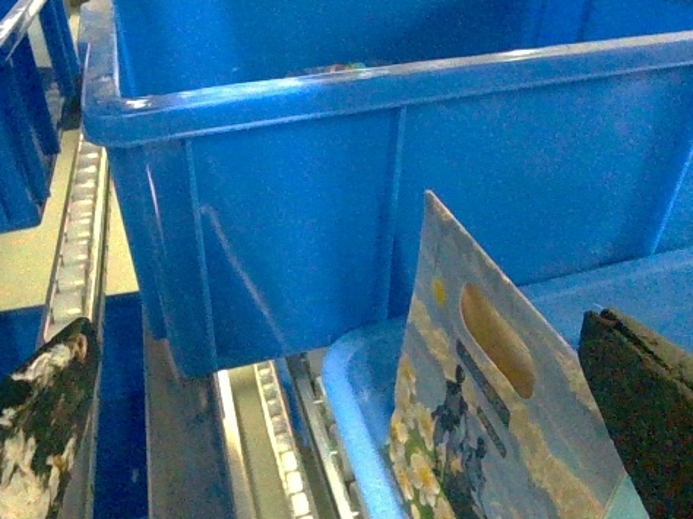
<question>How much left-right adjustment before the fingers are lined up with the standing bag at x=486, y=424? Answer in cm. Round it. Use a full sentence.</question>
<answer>The lateral move that lines the hand up with the standing bag at x=486, y=424 is 6 cm right.</answer>
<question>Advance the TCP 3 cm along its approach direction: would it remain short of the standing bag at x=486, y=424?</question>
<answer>Yes</answer>
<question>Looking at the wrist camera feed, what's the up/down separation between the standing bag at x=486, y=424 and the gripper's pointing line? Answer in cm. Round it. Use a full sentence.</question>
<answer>In gripper coordinates, the vertical delta from the gripper's pointing axis to the standing bag at x=486, y=424 is 11 cm down.</answer>
